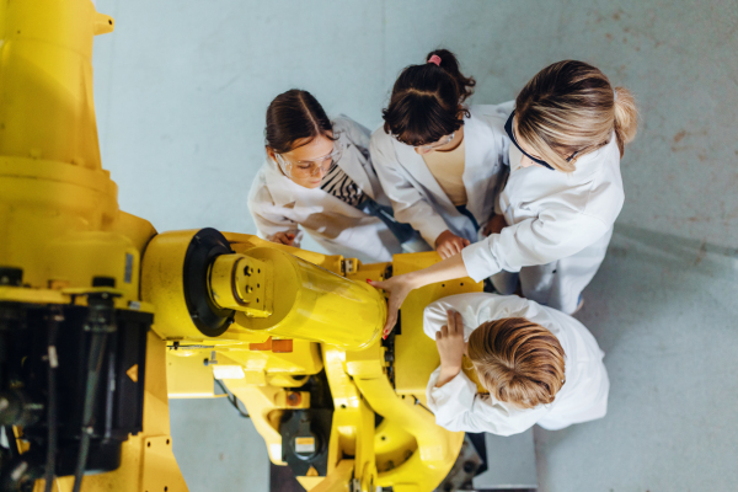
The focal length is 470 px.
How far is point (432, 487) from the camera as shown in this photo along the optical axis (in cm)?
194

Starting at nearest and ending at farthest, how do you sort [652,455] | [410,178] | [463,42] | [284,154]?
[284,154] → [410,178] → [652,455] → [463,42]

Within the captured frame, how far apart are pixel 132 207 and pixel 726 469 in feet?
11.4

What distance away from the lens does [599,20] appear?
2506 mm

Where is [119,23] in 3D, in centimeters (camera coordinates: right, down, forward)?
(-176, -156, 333)

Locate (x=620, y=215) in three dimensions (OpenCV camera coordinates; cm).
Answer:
(127, -15, 238)

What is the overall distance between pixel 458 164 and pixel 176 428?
2300 millimetres

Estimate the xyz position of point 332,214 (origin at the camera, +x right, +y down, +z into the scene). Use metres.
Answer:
(-0.16, -0.13, 2.02)

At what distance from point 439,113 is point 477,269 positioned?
19.6 inches

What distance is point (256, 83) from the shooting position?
3.02m

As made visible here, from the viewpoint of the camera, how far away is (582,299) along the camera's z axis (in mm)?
2365

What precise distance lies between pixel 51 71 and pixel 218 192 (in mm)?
2272

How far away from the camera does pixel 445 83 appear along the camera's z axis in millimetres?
1381

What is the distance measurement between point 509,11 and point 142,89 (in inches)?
94.7

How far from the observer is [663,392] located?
86.9 inches

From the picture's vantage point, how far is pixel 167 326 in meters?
0.82

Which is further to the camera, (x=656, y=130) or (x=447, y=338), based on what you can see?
(x=656, y=130)

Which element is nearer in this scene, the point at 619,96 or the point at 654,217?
the point at 619,96

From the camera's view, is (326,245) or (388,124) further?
(326,245)

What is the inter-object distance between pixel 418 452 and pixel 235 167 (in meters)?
1.98

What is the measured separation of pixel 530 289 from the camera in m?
2.14

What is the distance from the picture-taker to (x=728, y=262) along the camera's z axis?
2176 mm

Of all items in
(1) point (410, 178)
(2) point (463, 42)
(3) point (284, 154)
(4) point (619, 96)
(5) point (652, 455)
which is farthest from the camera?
(2) point (463, 42)
